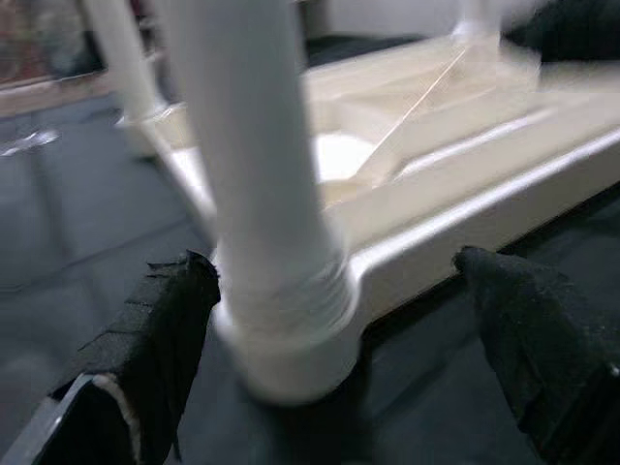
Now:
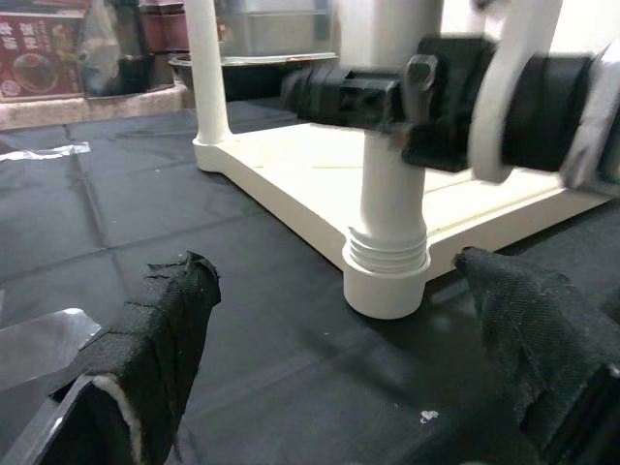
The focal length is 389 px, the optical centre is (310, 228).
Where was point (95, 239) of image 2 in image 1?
[60, 251]
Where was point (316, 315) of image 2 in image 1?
hidden
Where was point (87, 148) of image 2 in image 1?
[54, 136]
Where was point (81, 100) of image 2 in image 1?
[51, 83]
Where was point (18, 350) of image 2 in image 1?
out of view
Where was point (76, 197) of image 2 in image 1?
[37, 198]
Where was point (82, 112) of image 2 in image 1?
[52, 96]
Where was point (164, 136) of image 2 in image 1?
hidden
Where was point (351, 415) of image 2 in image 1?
out of view
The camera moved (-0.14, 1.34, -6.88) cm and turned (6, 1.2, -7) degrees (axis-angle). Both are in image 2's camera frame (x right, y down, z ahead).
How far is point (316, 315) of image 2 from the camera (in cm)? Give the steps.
Same point in image 1: hidden, so can't triangulate
Estimated depth ≈ 26.0 cm
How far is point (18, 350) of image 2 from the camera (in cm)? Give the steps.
Same point in image 1: out of view, so can't triangulate
Estimated depth ≈ 23.4 cm
